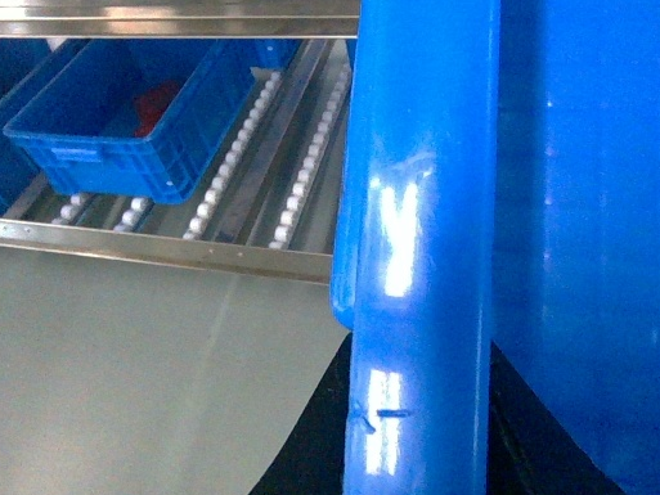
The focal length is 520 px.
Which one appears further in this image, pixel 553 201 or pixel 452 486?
pixel 553 201

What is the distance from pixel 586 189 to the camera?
20.8 cm

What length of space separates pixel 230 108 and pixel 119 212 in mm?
293

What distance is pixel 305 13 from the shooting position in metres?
0.406

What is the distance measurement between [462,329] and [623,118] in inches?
7.58

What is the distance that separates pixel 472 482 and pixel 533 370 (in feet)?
0.501

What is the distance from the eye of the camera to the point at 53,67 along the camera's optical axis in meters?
1.045

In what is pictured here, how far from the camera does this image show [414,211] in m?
0.067

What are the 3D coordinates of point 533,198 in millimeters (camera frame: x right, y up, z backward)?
(85, 20, -212)

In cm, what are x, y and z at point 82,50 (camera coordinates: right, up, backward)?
(-48.6, 39.0, -104.6)

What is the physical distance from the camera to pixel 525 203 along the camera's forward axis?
0.697 ft

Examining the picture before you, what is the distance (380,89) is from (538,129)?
174 millimetres

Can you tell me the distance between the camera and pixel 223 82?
1016mm

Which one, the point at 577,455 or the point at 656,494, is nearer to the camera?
the point at 577,455

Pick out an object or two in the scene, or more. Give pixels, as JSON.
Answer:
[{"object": "smaller blue tray", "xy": [117, 122]}]

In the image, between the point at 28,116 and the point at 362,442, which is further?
the point at 28,116

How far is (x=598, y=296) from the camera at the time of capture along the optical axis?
199mm

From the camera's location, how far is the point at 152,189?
94.1 centimetres
